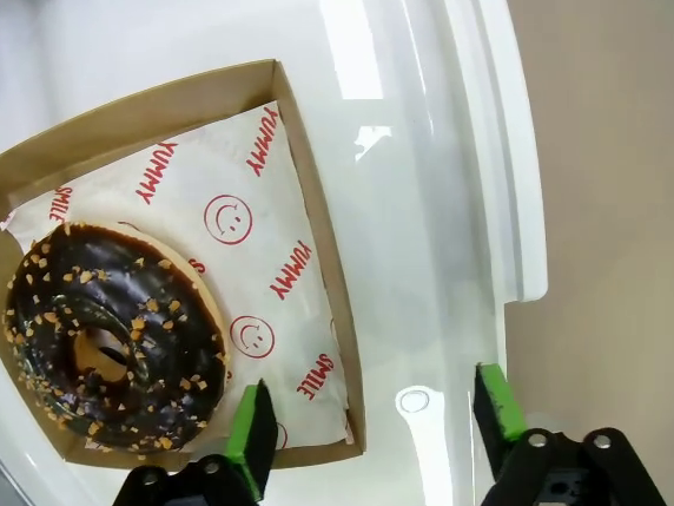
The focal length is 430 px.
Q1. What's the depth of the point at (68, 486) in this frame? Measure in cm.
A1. about 19.6 cm

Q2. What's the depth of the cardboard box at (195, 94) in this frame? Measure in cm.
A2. about 12.0 cm

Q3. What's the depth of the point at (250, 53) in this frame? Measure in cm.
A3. about 12.6 cm

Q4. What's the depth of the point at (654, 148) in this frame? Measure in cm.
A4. about 14.2 cm

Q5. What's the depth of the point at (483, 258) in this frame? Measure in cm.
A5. about 13.7 cm

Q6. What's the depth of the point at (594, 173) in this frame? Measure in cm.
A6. about 14.6 cm

